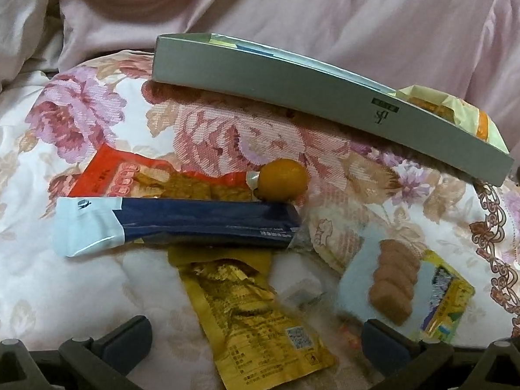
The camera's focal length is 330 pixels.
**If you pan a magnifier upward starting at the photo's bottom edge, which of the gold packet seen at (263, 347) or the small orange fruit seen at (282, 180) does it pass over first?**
The gold packet

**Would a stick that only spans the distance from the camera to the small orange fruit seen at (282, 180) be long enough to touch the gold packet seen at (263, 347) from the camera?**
Yes

